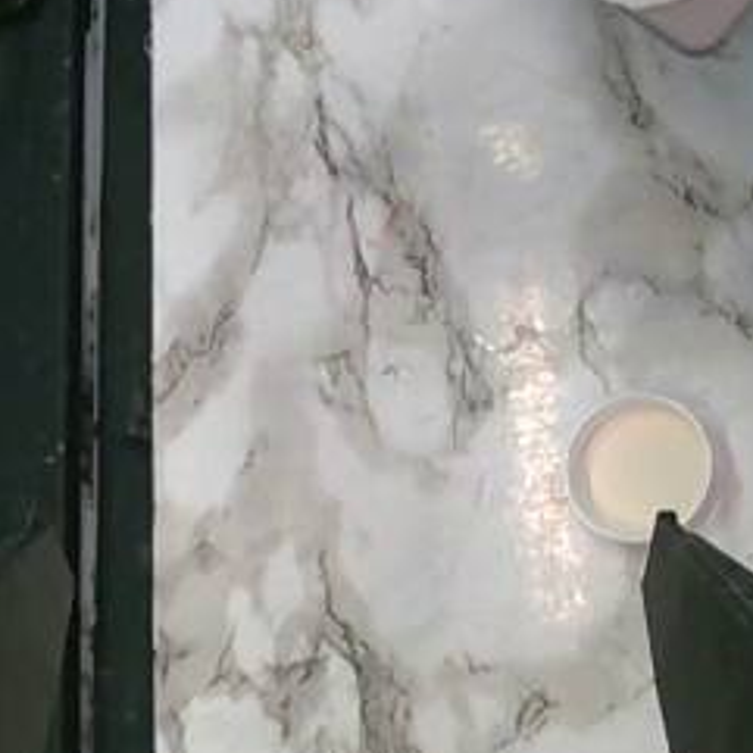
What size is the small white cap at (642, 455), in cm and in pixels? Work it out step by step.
True span ≈ 4.0 cm
Edges: (642, 395), (642, 542)
Span in the image = 542 − 395 = 147 px
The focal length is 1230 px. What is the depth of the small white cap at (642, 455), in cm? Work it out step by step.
Distance from the camera = focal length × true span / span in the image = 1230 × 4.0 / 147 = 33.5 cm
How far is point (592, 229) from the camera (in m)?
0.36
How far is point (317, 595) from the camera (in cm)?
36.7
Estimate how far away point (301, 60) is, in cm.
41.3
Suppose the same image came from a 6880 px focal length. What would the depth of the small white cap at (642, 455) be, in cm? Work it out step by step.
Distance from the camera = focal length × true span / span in the image = 6880 × 4.0 / 147 = 187.2 cm
